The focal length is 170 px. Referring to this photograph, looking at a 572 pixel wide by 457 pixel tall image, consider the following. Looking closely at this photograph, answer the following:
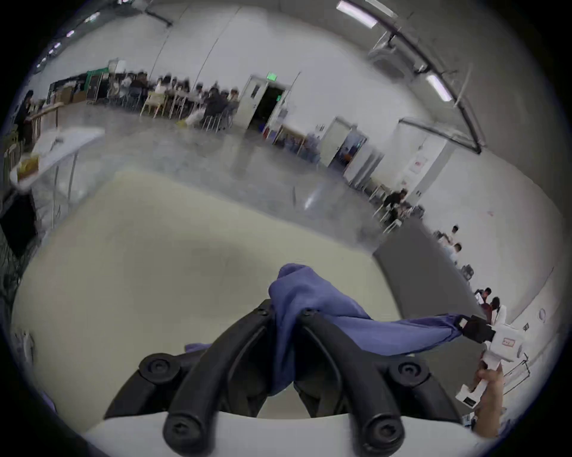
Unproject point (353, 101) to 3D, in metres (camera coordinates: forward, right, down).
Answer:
(5.169, 2.706, -5.156)

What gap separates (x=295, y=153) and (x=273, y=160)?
2387mm

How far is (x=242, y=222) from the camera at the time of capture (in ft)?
2.83

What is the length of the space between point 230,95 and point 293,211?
4191mm

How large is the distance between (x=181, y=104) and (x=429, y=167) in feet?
31.25

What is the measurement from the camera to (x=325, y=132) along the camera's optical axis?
6079 millimetres

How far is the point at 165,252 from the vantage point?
517 millimetres

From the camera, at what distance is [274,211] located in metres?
2.16

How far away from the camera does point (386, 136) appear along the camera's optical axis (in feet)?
19.88

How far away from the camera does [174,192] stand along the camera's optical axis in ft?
2.52

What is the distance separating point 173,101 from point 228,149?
103.64 inches

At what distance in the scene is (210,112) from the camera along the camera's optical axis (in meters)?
3.25

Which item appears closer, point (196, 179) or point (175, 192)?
point (175, 192)

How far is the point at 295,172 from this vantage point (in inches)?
160.12

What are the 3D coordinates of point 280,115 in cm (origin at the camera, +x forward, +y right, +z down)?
(548.5, -19.7, -430.9)

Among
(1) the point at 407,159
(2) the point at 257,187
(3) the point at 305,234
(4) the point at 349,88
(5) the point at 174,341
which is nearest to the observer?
(5) the point at 174,341

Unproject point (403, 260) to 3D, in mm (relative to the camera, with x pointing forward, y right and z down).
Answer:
(1015, 846, 224)

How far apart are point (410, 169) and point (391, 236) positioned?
7.92 m

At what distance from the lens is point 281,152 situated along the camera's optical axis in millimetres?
5145

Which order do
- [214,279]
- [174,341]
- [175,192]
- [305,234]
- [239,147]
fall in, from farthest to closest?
[239,147] → [305,234] → [175,192] → [214,279] → [174,341]

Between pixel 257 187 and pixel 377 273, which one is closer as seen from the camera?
pixel 377 273

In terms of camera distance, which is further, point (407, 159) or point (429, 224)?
point (407, 159)

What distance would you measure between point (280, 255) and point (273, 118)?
6.39 meters
